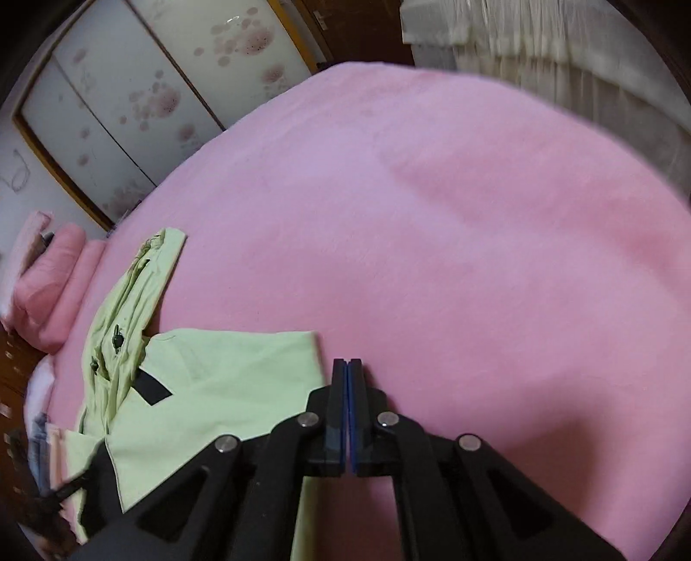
Q1. What's farther from the viewpoint: the point at (388, 209) or the point at (395, 259)?
A1. the point at (388, 209)

Q2. What's farther from the viewpoint: the point at (214, 111) or the point at (355, 489)?
A2. the point at (214, 111)

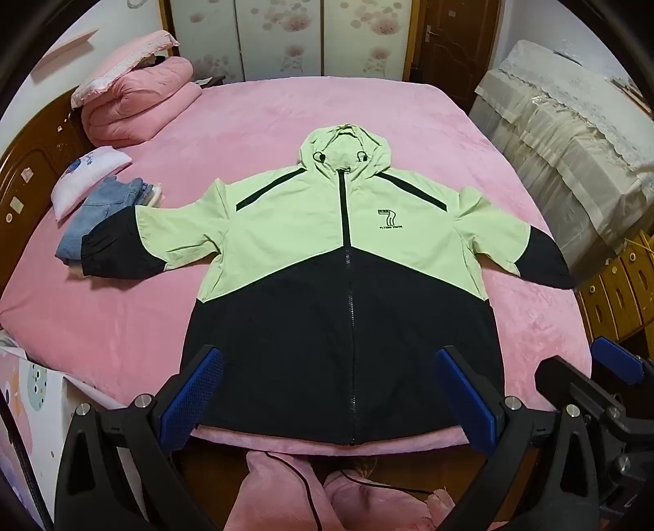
Q3. What's farther from the viewpoint: the point at (247, 160) or the point at (153, 353)?
A3. the point at (247, 160)

Q4. What's farther from the viewpoint: the point at (377, 154) or the point at (234, 360)?
A4. the point at (377, 154)

